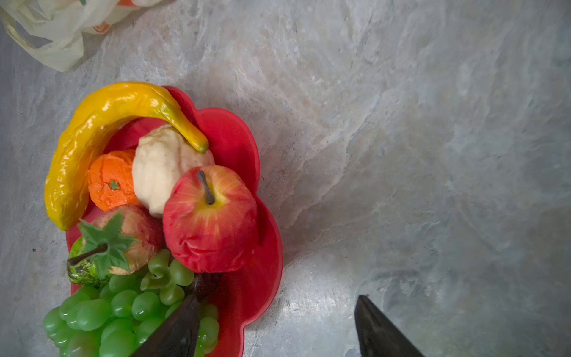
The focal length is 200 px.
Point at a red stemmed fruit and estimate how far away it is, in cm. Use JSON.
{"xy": [211, 208], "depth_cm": 12.2}
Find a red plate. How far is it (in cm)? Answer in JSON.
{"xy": [246, 291], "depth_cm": 15.4}
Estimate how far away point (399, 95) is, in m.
0.161
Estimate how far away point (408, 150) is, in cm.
15.6
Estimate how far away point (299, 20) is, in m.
0.195
